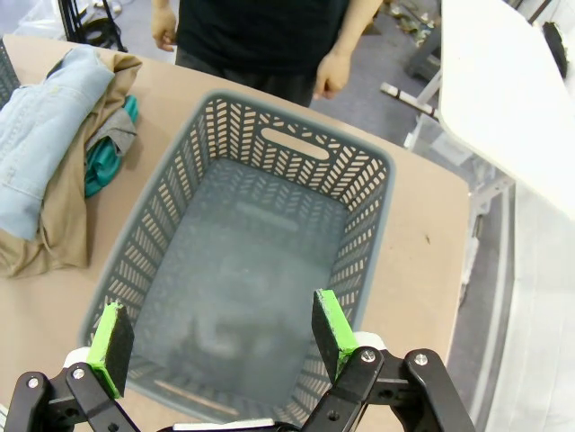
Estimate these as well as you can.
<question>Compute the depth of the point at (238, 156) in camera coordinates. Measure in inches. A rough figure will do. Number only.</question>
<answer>17</answer>
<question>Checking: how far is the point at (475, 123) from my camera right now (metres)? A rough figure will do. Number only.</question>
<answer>0.58</answer>
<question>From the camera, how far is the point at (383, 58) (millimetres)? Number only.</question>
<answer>1898</answer>
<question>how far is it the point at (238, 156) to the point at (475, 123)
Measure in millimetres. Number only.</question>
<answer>501</answer>
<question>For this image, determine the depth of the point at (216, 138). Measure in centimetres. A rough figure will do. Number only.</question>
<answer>39</answer>
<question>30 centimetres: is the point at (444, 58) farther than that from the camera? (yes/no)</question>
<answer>Yes.</answer>
